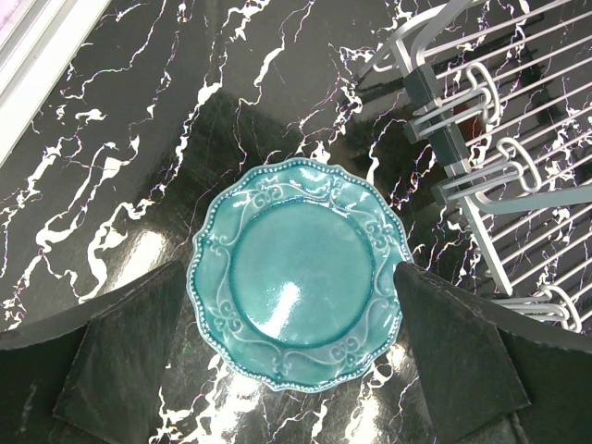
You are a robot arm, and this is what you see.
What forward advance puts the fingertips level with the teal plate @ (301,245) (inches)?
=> 4.9 inches
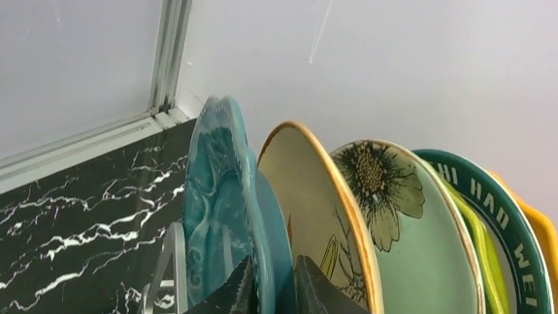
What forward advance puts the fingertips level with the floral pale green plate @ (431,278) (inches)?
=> 0.5 inches
